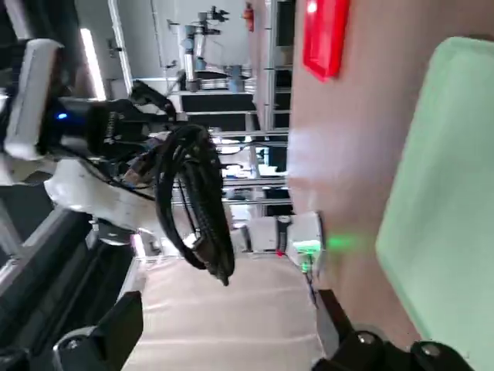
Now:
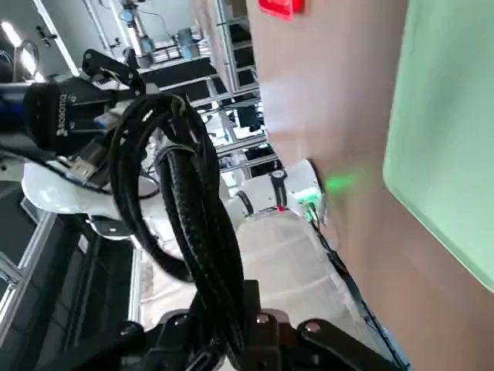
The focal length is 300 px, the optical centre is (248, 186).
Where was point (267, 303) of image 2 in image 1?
[247, 347]
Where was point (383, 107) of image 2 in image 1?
[387, 181]
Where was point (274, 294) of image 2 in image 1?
[255, 340]
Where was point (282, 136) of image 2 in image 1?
[299, 184]
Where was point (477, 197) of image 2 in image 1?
[452, 289]
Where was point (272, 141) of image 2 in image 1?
[290, 186]
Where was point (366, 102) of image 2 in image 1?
[374, 172]
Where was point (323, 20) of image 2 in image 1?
[351, 90]
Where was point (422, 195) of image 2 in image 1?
[407, 274]
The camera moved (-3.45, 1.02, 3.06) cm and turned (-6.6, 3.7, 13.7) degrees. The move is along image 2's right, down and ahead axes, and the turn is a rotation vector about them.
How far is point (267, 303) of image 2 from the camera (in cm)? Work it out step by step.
Match in image 1: (247, 347)
Lens distortion: small
Without the rotation = (247, 347) rotated by (6.6, -3.7, -13.7) degrees = (261, 303)
Shift in x = 261 - 267 = -6 px, too small to triangulate
Depth by eye: about 154.7 cm
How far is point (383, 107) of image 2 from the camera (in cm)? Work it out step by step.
Match in image 1: (387, 181)
Lens distortion: small
Without the rotation = (387, 181) rotated by (6.6, -3.7, -13.7) degrees = (357, 117)
Shift in x = 357 - 383 = -26 px
Pixels from centre = 357 - 248 = 109 px
Depth = (focal length * move right - pixels from centre * move ahead) / shift = (300 * (-3.45) - 109 * 3.06) / (-26) = (-1035 - 333.54) / (-26) = -1368.54 / (-26) = 52.6 cm
